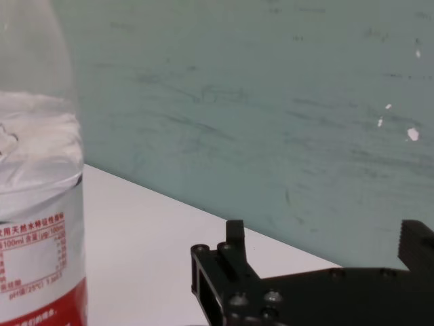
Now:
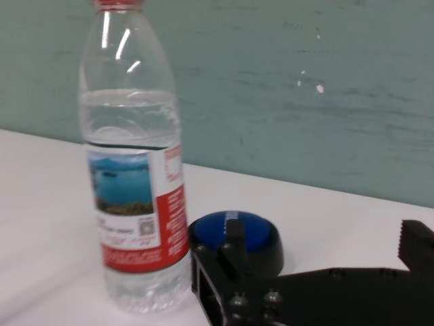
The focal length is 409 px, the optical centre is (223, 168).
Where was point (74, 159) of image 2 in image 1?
[89, 191]
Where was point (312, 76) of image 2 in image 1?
[402, 114]
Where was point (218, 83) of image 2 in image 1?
[264, 114]
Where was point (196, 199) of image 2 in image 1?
hidden
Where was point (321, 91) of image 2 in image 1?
[414, 138]
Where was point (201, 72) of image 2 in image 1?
[246, 97]
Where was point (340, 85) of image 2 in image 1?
out of view
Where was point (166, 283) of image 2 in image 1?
out of view
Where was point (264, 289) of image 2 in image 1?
on the gripper
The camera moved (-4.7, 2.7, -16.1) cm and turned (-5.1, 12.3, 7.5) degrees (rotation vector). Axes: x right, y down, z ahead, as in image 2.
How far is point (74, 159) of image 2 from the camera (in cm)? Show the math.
In image 1: (89, 191)
Lens distortion: small
Corrected for the turn = (89, 191) rotated by (5.1, -12.3, -7.5) degrees = (-14, 180)
Disparity in x = -14 - 74 = -88 px
Pixels from centre = -14 - 223 = -237 px
Depth = (focal length * move right - pixels from centre * move ahead) / disparity = (409 * (-4.7) - (-237) * (-16.1)) / (-88) = (-1922.3 - 3815.7) / (-88) = -5738 / (-88) = 65.2 cm
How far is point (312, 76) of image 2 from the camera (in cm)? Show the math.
In image 1: (402, 114)
Lens distortion: small
Corrected for the turn = (402, 114) rotated by (5.1, -12.3, -7.5) degrees = (297, 65)
Disparity in x = 297 - 312 = -15 px
Pixels from centre = 297 - 223 = 74 px
Depth = (focal length * move right - pixels from centre * move ahead) / disparity = (409 * (-4.7) - 74 * (-16.1)) / (-15) = (-1922.3 - (-1191.4)) / (-15) = -730.9 / (-15) = 48.7 cm
